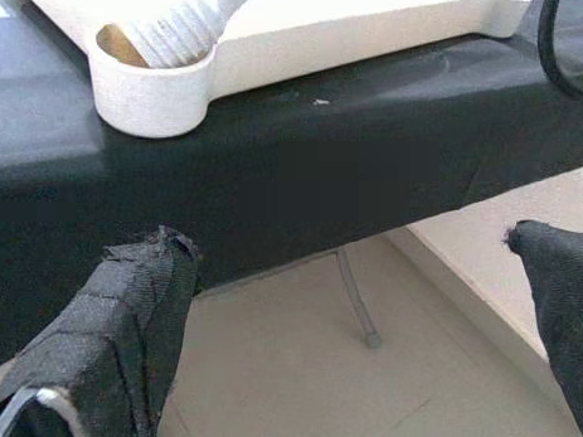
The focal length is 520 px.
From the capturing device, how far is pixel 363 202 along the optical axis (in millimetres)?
351

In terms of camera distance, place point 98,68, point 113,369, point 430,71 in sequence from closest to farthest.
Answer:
point 113,369 < point 98,68 < point 430,71

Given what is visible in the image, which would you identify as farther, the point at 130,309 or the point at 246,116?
the point at 246,116

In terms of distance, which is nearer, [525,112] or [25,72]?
[25,72]

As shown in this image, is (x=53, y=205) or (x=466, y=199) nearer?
(x=53, y=205)

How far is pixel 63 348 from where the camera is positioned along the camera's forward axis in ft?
0.219

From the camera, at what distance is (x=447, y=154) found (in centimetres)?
36.8

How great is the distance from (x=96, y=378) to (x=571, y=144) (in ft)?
1.599

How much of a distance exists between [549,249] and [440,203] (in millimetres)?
319

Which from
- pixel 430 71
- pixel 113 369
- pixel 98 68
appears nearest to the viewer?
pixel 113 369

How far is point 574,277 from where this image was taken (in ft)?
0.271

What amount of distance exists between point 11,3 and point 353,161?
0.239m

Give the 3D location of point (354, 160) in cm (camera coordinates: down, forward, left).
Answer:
(-3.7, 32.2, -4.0)

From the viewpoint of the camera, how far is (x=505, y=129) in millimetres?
389

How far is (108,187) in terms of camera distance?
24.6 centimetres

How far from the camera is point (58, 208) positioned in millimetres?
241

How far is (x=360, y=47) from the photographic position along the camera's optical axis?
0.333 meters

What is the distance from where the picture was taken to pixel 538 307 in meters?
0.095

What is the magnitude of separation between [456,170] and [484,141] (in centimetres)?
3.1

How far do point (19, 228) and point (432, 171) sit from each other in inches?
10.46

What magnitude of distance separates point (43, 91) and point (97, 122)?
3.9 centimetres

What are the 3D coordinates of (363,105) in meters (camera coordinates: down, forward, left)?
(-0.070, 0.311, -0.044)

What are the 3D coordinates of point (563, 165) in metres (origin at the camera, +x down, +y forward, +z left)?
(-0.050, 0.470, -0.259)
